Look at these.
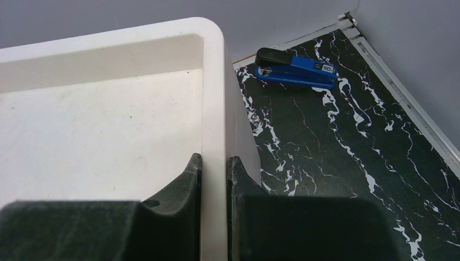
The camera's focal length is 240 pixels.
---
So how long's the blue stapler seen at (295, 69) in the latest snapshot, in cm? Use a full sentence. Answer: From one end to the other, the blue stapler seen at (295, 69) in the latest snapshot is roughly 14.7 centimeters.
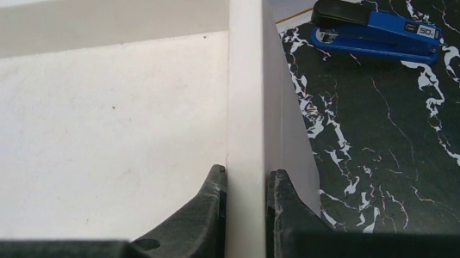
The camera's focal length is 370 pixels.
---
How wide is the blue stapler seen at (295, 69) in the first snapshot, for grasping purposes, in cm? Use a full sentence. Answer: The real width of the blue stapler seen at (295, 69) in the first snapshot is roughly 5.0 centimeters.
